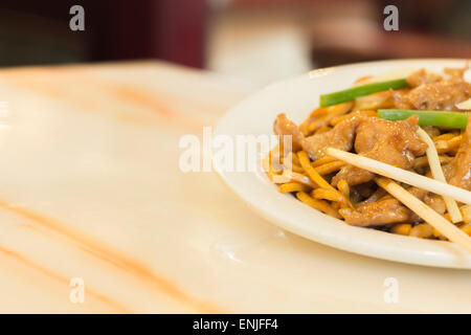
Operator: Estimate the chicken piece at (383, 147)'s real width, not how big it looks in the image. Tell me briefly.
Robot: Close to 2.9 cm.
Operator: How long would the chicken piece at (383, 147) be if I held it up to a ruler? Tell me briefly.
Robot: Looks like 4.8 cm.
Operator: how long the chopped green onion at (360, 91) in real life
Tell me briefly.
Robot: About 4.9 cm.
Operator: Give the depth of the chopped green onion at (360, 91) relative to the camera. Answer in a sentence.
Robot: I'd estimate 54.7 cm.
